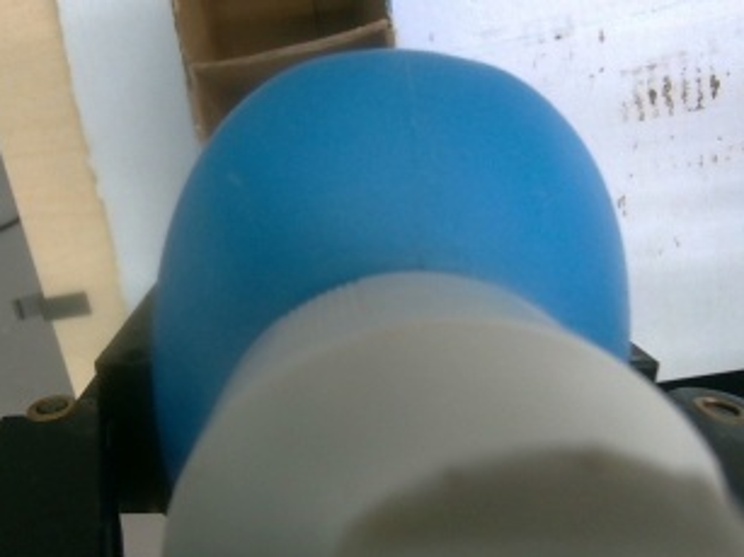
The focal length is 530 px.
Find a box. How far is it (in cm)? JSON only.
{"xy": [245, 37], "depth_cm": 39.2}
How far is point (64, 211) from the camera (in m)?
0.454
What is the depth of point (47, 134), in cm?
43.8
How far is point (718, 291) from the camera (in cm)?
43.3
